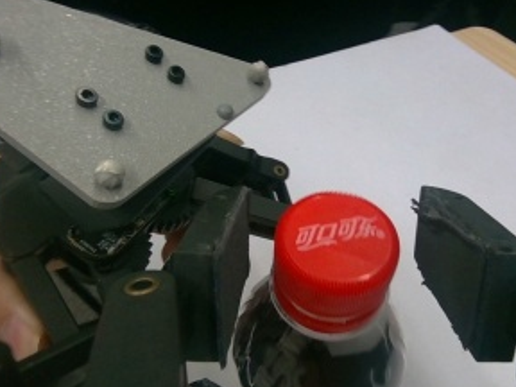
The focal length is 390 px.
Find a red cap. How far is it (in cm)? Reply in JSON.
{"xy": [337, 240], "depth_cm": 10.2}
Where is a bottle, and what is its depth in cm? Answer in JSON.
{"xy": [319, 348], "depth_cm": 11.0}
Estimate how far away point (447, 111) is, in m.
0.435
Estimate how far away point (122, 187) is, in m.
0.084
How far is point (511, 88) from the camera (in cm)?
46.3
